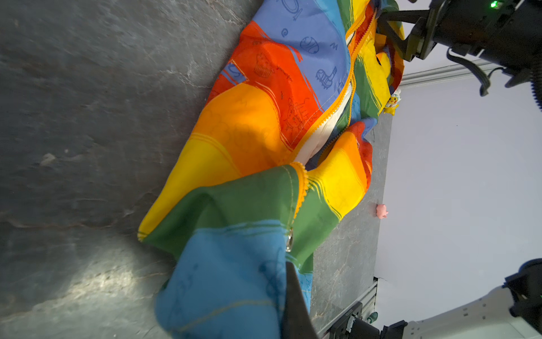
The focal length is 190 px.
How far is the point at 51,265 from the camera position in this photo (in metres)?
0.095

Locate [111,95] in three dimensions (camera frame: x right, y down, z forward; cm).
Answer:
(-9.3, -3.8, 10.9)

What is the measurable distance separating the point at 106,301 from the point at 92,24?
0.476ft

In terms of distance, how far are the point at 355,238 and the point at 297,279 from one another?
1.435 ft

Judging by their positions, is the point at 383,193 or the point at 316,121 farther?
the point at 383,193

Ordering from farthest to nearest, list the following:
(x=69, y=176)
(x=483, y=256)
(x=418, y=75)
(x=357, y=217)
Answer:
1. (x=418, y=75)
2. (x=483, y=256)
3. (x=357, y=217)
4. (x=69, y=176)

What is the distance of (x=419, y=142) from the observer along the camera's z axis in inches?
27.38

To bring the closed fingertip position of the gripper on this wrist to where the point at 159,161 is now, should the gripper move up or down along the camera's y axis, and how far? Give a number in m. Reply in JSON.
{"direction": "up", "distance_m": 0.054}

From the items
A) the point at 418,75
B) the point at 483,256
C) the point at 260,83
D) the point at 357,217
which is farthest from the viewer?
the point at 418,75

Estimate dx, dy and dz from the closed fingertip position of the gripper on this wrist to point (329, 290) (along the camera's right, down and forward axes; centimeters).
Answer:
(10.4, 16.7, 26.6)

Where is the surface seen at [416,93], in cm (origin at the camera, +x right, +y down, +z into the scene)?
(54.7, -26.4, 73.4)

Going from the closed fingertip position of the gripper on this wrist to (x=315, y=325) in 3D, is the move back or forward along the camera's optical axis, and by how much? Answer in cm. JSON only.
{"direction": "back", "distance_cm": 3.2}

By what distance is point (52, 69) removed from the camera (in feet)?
0.302

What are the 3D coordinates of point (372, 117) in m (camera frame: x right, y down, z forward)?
(0.198, -0.093, 0.383)

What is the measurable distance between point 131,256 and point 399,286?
0.809m

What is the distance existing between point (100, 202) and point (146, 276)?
0.181 ft

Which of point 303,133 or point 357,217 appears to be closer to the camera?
point 303,133

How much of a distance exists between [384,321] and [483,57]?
0.765m

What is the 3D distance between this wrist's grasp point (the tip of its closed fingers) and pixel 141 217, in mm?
93

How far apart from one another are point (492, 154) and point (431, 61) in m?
0.342

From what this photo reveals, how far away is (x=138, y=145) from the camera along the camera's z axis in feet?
0.393

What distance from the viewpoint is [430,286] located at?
604 millimetres

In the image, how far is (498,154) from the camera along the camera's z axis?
1.884 ft

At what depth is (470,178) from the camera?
1.965 ft

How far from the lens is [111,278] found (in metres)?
0.114

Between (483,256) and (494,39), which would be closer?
(494,39)

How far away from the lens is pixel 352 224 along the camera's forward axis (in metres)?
0.440
